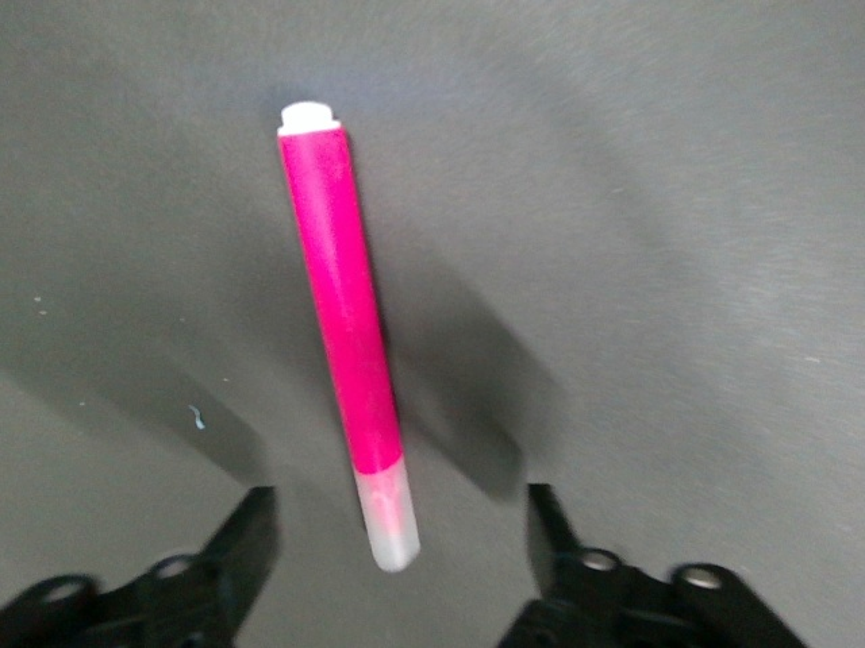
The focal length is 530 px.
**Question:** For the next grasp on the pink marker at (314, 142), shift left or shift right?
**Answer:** left

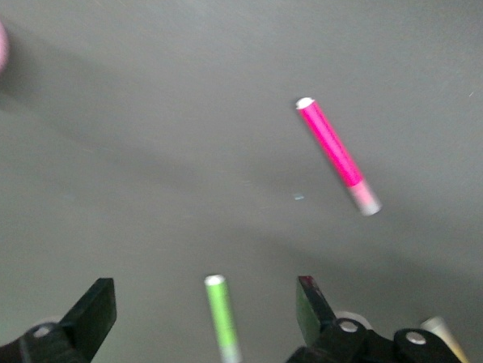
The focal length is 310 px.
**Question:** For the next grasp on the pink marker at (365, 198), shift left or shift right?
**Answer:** right

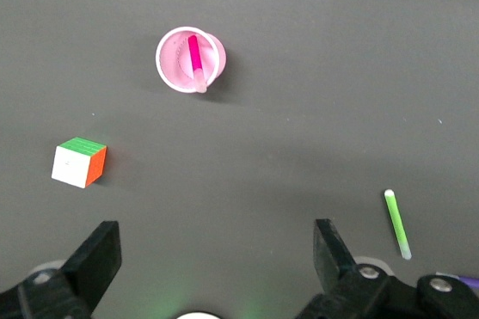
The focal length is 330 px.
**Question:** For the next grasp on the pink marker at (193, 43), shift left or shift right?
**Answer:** left

